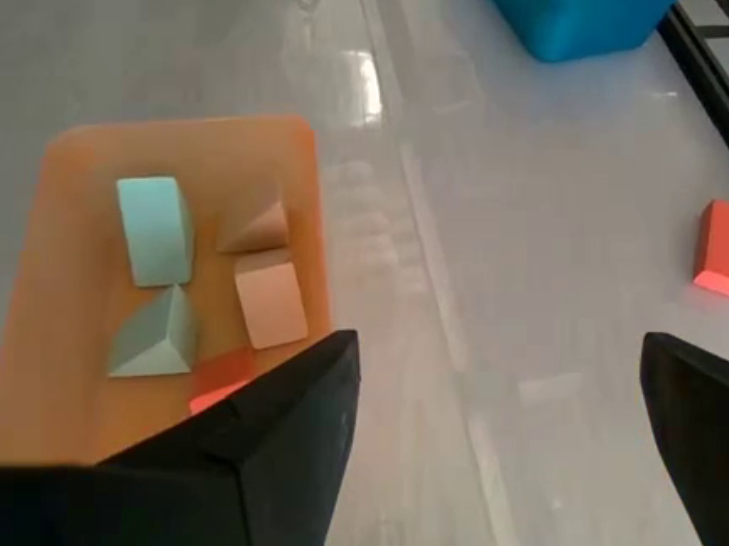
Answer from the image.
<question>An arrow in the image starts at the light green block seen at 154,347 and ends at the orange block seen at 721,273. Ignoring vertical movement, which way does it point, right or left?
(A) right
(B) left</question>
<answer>A</answer>
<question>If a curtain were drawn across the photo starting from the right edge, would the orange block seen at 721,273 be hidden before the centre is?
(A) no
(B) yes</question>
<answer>B</answer>
